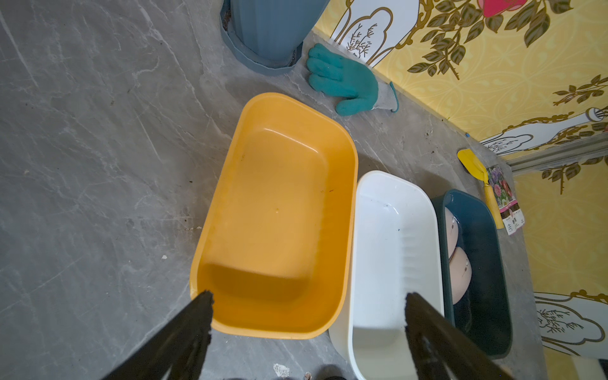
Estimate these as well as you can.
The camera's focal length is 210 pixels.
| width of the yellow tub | 16 centimetres. |
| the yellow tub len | 25 centimetres. |
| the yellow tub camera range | 27 centimetres. |
